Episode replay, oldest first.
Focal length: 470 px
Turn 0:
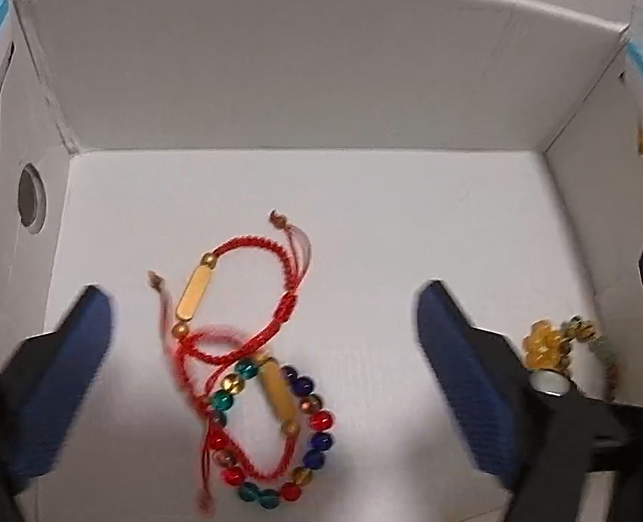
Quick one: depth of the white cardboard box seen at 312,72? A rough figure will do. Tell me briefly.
Looks like 22 cm.
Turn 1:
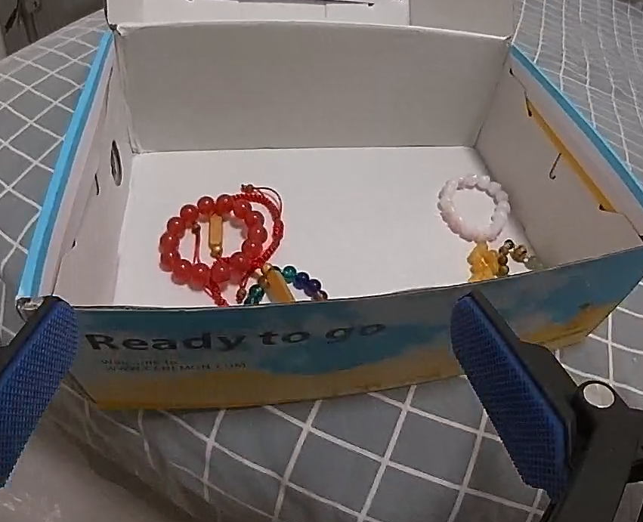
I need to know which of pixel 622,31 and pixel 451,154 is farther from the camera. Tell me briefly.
Pixel 622,31 is further away.
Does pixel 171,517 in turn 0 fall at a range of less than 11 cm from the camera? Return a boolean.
false
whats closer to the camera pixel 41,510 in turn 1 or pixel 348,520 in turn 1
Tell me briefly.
Pixel 348,520 in turn 1 is closest.
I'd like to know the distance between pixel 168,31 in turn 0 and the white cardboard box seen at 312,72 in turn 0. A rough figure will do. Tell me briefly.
About 7 cm apart.
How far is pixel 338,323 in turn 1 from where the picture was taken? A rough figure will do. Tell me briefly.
About 19 cm.
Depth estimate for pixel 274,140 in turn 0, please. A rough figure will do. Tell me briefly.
The camera is 26 cm from pixel 274,140 in turn 0.
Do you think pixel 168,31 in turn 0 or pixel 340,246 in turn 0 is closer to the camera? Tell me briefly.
The nearer one is pixel 168,31 in turn 0.
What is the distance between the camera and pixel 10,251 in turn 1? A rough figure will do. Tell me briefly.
Somewhere near 30 cm.
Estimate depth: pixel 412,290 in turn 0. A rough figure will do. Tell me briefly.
About 25 cm from the camera.
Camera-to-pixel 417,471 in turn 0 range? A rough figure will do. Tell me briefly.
Somewhere near 21 cm.
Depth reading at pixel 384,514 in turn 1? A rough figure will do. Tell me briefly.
Somewhere near 23 cm.
